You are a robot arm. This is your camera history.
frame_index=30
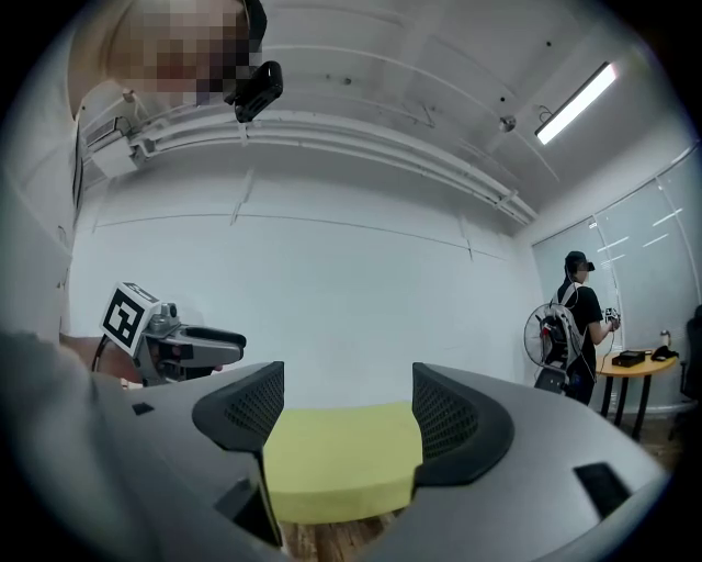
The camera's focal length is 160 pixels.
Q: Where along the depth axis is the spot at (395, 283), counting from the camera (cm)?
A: 132.9
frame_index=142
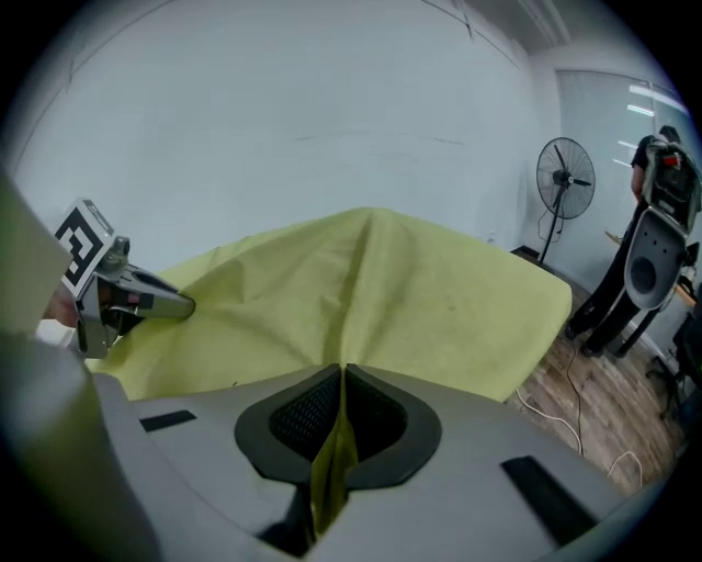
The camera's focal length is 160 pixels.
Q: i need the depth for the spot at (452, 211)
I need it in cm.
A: 93.2
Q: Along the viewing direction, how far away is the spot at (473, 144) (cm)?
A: 73.1
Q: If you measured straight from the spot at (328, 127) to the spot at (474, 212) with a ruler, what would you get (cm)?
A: 110.9
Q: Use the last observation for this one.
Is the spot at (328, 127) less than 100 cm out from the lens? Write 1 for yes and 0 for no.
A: 1
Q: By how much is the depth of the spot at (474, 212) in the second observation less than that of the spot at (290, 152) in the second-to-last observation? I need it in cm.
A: 46.5
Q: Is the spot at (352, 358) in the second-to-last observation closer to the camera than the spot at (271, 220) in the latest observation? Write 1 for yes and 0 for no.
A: 0
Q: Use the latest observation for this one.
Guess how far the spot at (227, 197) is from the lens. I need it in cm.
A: 52.8
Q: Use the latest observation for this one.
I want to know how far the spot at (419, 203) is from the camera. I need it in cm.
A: 83.4
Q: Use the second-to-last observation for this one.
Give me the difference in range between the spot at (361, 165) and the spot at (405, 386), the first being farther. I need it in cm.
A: 53.2
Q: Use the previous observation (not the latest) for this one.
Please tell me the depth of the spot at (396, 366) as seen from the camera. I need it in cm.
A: 115.2
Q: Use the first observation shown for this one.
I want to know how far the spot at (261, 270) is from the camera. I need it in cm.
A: 109.3
